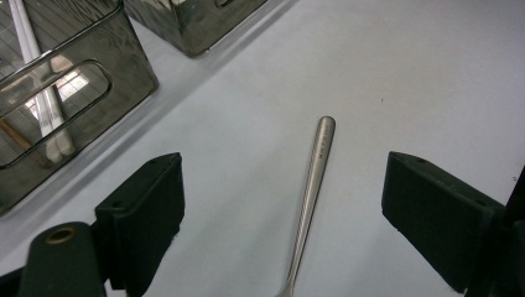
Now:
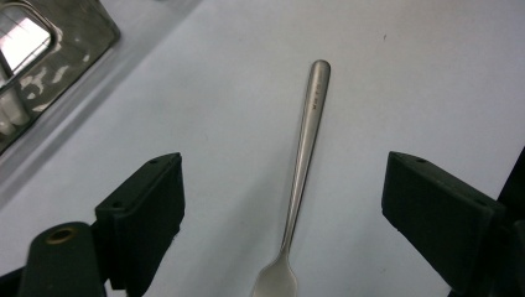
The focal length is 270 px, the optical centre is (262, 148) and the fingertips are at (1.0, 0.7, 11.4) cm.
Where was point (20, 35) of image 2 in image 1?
[83, 85]
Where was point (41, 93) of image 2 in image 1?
[88, 130]
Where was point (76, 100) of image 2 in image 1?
[115, 137]
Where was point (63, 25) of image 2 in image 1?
[118, 78]
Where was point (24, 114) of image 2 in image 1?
[71, 146]
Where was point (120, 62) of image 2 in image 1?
[156, 107]
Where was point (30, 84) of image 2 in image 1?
[81, 123]
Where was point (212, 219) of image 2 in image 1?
[225, 250]
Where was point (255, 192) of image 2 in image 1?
[265, 228]
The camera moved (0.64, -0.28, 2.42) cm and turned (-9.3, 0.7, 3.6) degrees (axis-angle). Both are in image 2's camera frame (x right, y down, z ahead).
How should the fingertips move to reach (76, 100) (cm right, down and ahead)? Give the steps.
Match in image 1: (115, 137)
Lens distortion: small
With the camera's turn undone = (115, 137) rotated by (9.3, -0.7, -3.6) degrees = (106, 102)
Disparity in x = 106 − 76 = 30 px
Pixels from centre = 106 − 262 = -156 px
Depth = (focal length × move right − pixels from centre × move ahead) ÷ disparity = (270 × 0.64 − (-156) × 2.42) ÷ 30 = (172.8 − (-377.52)) ÷ 30 = 550.32 ÷ 30 = 18.3 cm
Right of the camera = (x − centre x) × depth ÷ focal length = (76 − 262) × 18.3 ÷ 270 = -12.6 cm
Down from the camera = (y − centre y) × depth ÷ focal length = (100 − 148) × 18.3 ÷ 270 = -3.3 cm
From the fingertips = (right, down, depth) − fingertips = (-12.6, -3.3, 18.3) − (1.0, 0.7, 11.4) = (-13.6, -4.0, 6.9) cm
Between the fingers? no
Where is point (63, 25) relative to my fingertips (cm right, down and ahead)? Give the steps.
Match in image 1: (118, 78)
Lens distortion: small
With the camera's turn undone = (118, 78) rotated by (9.3, -0.7, -3.6) degrees = (100, 38)
Disparity in x = 100 − 63 = 37 px
Pixels from centre = 100 − 262 = -162 px
Depth = (focal length × move right − pixels from centre × move ahead) ÷ disparity = (270 × 0.64 − (-162) × 2.42) ÷ 37 = (172.8 − (-392.04)) ÷ 37 = 564.84 ÷ 37 = 15.3 cm
Right of the camera ≈ -11.4 cm
Down from the camera ≈ -7.1 cm
From the fingertips = (right, down, depth) − fingertips = (-11.4, -7.1, 15.3) − (1.0, 0.7, 11.4) = (-12.4, -7.8, 3.9) cm
Between the fingers? no
